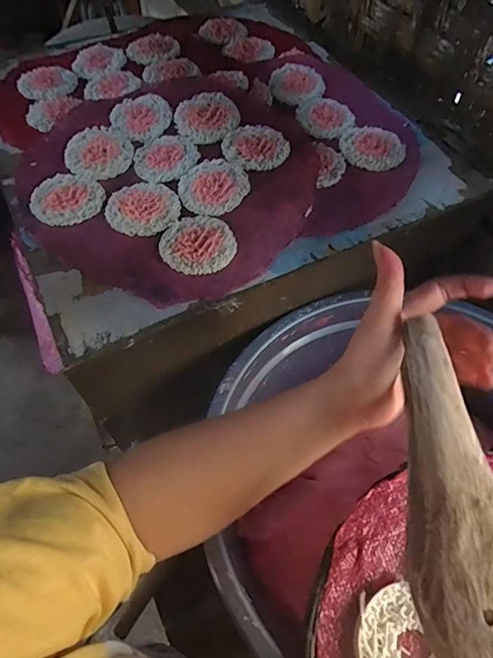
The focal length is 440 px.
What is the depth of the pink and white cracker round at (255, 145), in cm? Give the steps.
Endpoints: (221, 147), (290, 147)
Physical span: about 8.6 cm
Apparent span = 290 - 221 = 69 px
Distance from the camera = focal length * physical span / apparent span = 440 * 8.6 / 69 = 54.8 cm
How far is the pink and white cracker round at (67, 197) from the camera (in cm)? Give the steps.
Endpoints: (29, 199), (105, 199)
Physical span: about 8.6 cm
Apparent span = 105 - 29 = 76 px
Distance from the camera = focal length * physical span / apparent span = 440 * 8.6 / 76 = 49.8 cm
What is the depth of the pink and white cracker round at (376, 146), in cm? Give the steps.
Endpoints: (340, 138), (404, 159)
Physical span: about 8.6 cm
Apparent span = sqrt((404 - 340)^2 + (159 - 138)^2) = 67 px
Distance from the camera = focal length * physical span / apparent span = 440 * 8.6 / 67 = 56.5 cm
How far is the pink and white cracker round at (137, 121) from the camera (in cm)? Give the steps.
Endpoints: (109, 118), (172, 118)
Physical span: about 8.2 cm
Apparent span = 172 - 109 = 63 px
Distance from the camera = focal length * physical span / apparent span = 440 * 8.2 / 63 = 57.3 cm
